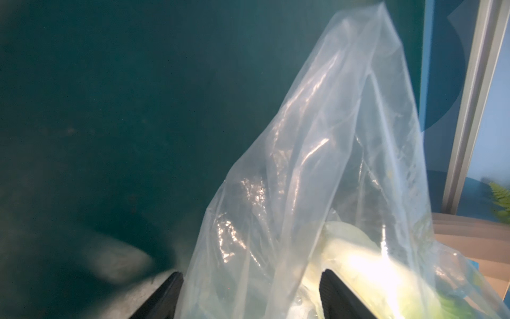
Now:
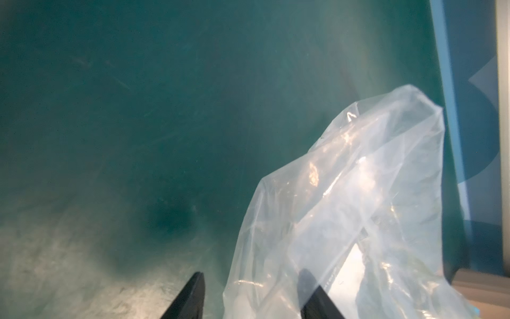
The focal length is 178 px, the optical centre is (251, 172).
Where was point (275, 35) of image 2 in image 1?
out of view
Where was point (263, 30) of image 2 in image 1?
out of view
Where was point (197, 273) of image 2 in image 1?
on the gripper
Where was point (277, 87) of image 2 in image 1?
out of view
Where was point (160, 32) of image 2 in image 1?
out of view
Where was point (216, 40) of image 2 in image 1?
out of view
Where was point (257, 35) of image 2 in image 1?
out of view
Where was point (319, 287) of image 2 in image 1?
on the gripper
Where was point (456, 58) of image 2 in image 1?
out of view
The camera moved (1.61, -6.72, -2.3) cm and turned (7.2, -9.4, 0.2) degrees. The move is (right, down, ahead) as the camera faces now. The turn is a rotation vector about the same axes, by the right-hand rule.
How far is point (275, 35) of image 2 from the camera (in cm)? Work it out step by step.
Match in image 1: out of view, so can't triangulate
Depth ≈ 13.8 cm
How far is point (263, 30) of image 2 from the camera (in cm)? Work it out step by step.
Match in image 1: out of view, so can't triangulate
Depth ≈ 13.3 cm
